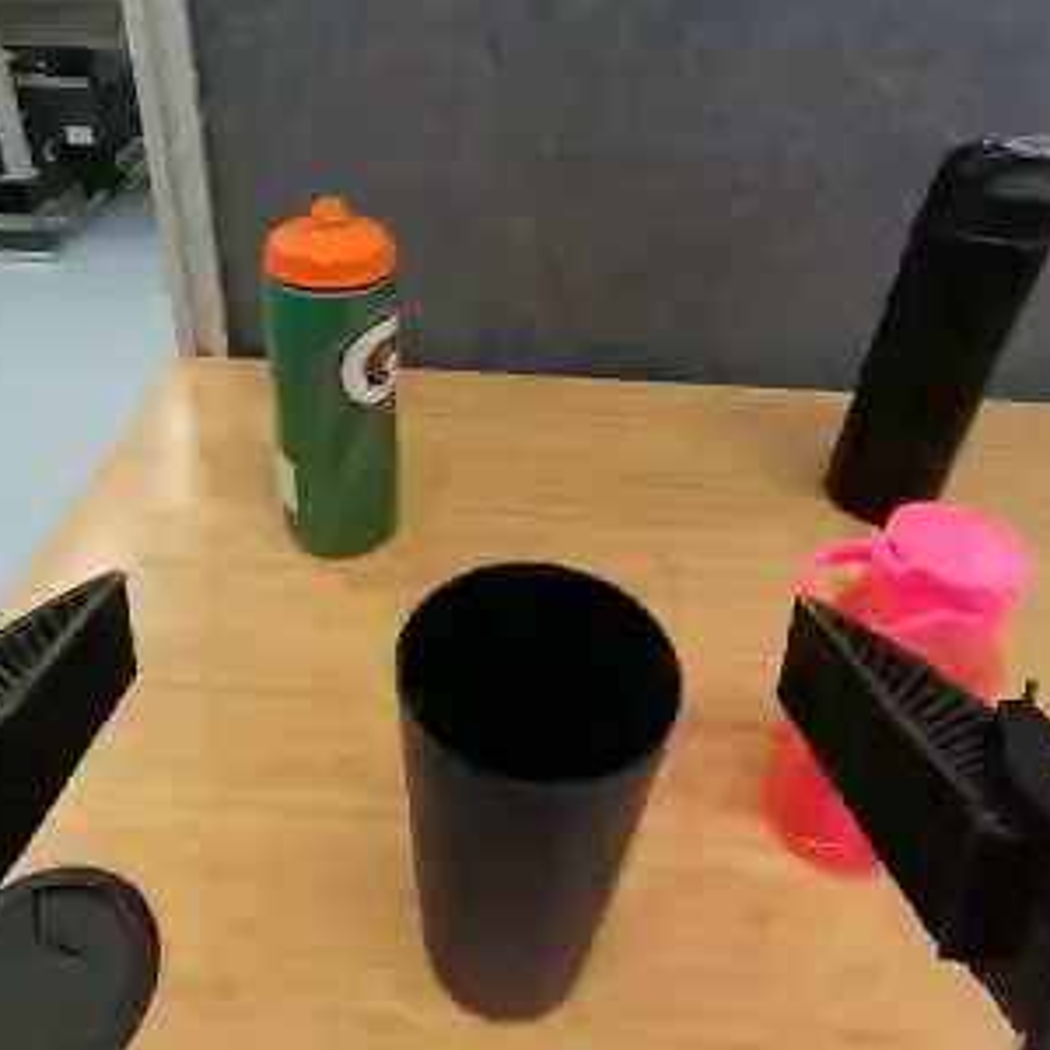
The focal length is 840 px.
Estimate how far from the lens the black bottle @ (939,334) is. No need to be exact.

510 millimetres

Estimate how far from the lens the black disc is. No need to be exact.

322 millimetres

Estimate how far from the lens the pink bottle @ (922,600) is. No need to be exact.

297 millimetres

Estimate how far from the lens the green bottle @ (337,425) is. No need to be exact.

477 millimetres

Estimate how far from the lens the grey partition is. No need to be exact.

611 millimetres

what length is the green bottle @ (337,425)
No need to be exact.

222 millimetres

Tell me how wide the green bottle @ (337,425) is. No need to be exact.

71 millimetres

